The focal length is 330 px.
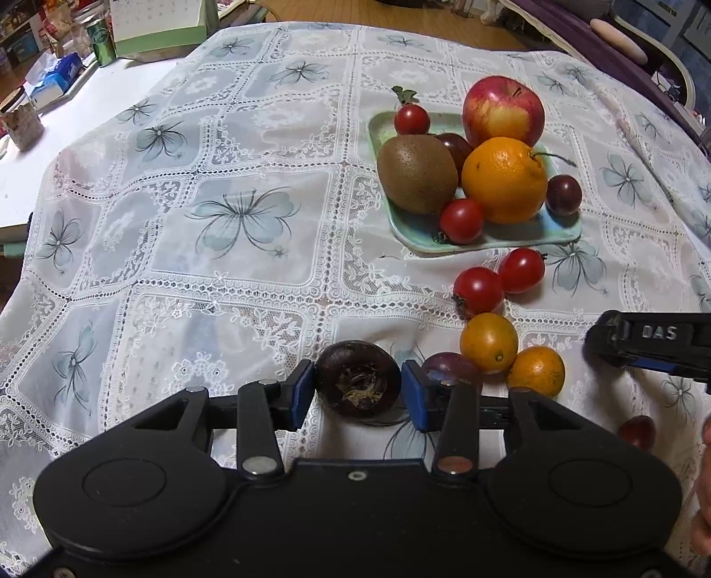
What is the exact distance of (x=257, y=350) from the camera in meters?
0.178

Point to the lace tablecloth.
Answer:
(222, 231)

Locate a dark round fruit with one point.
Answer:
(357, 383)

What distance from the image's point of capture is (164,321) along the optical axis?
0.594 ft

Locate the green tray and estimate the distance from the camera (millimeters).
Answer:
(417, 231), 239 millimeters

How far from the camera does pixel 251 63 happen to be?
0.366 meters

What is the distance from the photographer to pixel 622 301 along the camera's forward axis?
8.86 inches

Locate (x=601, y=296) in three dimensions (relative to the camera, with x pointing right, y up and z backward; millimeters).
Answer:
(207, -5, -226)

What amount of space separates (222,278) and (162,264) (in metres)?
0.049

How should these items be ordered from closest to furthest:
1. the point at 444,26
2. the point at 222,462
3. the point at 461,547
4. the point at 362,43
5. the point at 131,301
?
the point at 461,547 → the point at 222,462 → the point at 131,301 → the point at 362,43 → the point at 444,26

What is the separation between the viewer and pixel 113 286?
211 mm

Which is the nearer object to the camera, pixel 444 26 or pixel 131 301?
pixel 131 301

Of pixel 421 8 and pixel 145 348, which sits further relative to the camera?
pixel 421 8

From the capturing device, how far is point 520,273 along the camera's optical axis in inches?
8.28

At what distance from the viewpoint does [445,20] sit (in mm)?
1490

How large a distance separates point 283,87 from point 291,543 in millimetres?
398

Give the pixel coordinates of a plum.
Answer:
[449, 365]

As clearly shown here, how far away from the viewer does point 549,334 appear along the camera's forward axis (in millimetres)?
213

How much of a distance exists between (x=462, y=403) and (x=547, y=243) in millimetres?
216

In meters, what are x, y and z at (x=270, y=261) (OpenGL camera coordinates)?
(-0.056, 0.019, -0.206)

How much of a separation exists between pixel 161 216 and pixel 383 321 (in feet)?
0.607
